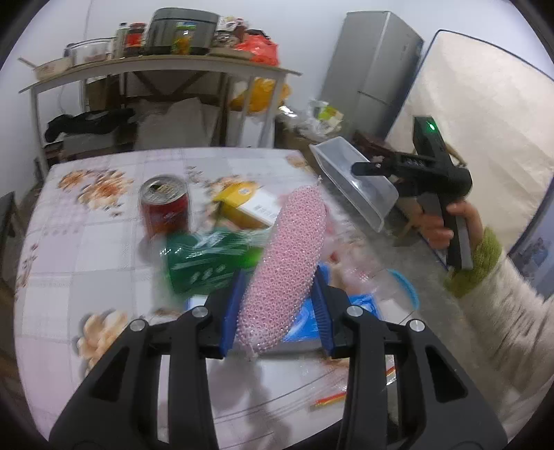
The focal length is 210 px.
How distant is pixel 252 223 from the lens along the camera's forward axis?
30.9 cm

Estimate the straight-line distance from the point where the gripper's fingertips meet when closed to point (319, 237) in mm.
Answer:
35

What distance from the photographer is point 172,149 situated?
1.572ft

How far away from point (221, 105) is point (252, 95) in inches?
14.79

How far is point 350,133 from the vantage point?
166.7cm

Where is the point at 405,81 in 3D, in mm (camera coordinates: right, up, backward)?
(1187, 1292, -1402)

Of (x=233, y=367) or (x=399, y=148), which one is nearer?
(x=233, y=367)

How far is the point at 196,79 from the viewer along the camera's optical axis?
1242 millimetres

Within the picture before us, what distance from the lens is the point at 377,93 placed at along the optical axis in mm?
1477

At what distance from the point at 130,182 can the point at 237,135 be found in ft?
4.134

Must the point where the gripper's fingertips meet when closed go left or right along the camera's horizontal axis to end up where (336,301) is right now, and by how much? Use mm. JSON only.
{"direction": "right", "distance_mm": 26}

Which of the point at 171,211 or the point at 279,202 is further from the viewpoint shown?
the point at 279,202

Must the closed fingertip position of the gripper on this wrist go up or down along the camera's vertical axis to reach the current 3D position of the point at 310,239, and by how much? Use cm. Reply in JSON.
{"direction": "up", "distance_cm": 2.4}

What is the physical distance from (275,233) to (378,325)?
0.264 ft

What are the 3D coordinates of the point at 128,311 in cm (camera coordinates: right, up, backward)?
(-16.9, -10.2, -18.0)

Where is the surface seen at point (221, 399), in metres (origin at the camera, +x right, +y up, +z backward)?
(-0.054, -0.170, -0.143)

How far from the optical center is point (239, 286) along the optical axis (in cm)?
10.5

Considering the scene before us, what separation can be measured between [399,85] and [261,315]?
7.149 ft

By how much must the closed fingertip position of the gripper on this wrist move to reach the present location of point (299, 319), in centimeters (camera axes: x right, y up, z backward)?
(2.1, -6.1, -5.8)

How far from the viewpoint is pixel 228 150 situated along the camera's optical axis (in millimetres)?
537

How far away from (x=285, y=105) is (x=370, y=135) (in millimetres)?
826

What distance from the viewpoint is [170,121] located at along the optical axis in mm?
1003

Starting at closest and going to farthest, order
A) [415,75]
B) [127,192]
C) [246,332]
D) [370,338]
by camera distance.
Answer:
[370,338] < [246,332] < [127,192] < [415,75]

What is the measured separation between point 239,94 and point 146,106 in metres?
0.933

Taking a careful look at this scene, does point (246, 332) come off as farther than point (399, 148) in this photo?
No

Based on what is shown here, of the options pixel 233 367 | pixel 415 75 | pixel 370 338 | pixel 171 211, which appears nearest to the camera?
pixel 370 338

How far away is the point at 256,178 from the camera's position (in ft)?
1.510
